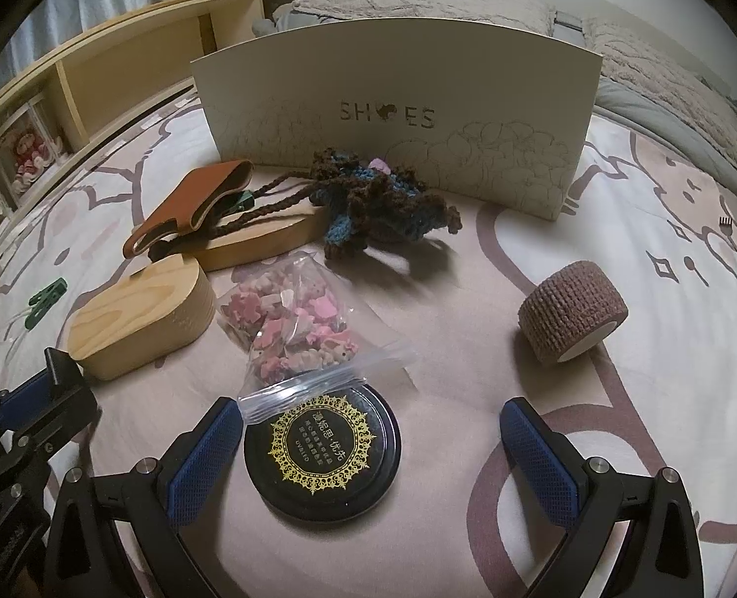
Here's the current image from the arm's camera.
the surface at x=535, y=380 depth estimate (centimetres):
10.0
the surface at x=363, y=191 camera depth (centimetres):
10.9
distance from the surface at x=440, y=395 to the surface at x=535, y=380 (centimetres):
3.9
shallower of the surface at x=190, y=479 and the surface at x=440, y=395:
surface at x=190, y=479
